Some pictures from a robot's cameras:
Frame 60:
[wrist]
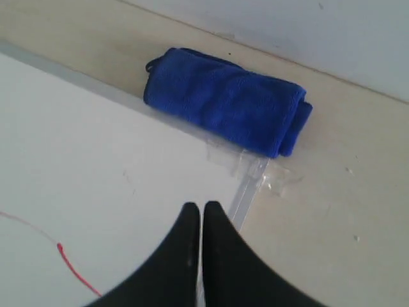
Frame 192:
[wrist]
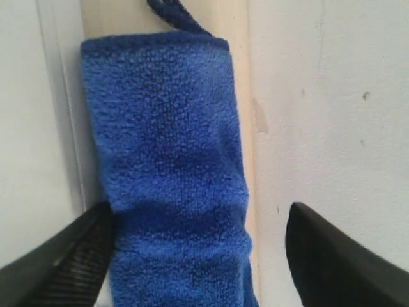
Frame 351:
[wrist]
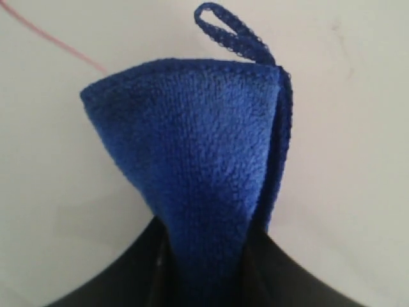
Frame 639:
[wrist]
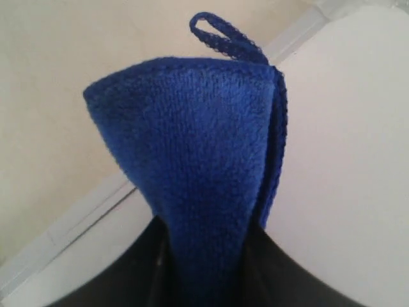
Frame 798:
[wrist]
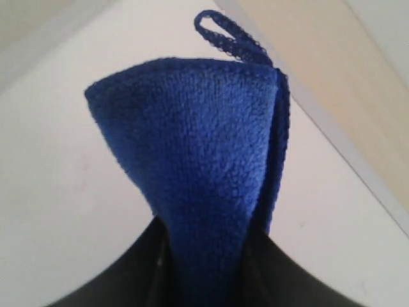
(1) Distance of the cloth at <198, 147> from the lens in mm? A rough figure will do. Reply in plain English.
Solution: Looks like 83 millimetres.
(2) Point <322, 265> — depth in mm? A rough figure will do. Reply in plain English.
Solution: Point <322, 265> sits about 232 millimetres away.
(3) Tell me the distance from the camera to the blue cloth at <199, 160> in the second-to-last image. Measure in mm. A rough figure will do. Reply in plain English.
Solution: I'd say 84 millimetres.
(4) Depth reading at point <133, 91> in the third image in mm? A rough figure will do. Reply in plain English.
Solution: Looks like 87 millimetres.
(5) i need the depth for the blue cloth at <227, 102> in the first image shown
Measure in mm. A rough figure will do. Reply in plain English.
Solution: That's 285 millimetres.
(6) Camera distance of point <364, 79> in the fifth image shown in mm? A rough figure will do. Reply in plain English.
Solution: Its depth is about 282 millimetres.
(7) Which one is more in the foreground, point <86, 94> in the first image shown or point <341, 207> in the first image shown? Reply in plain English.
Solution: Point <341, 207> in the first image shown is closer to the camera.
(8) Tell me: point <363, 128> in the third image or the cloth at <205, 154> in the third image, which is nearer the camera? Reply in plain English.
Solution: That's the cloth at <205, 154> in the third image.
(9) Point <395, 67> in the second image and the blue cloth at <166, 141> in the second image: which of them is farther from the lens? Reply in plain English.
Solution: Point <395, 67> in the second image is the farther one.
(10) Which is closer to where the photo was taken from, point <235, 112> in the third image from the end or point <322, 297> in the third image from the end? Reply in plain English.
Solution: Going with point <322, 297> in the third image from the end.
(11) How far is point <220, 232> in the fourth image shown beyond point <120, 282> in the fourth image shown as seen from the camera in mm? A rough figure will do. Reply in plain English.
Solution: 25 millimetres behind.
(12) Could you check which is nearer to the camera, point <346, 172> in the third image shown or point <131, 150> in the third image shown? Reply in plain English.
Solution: Point <131, 150> in the third image shown, by the look of it.
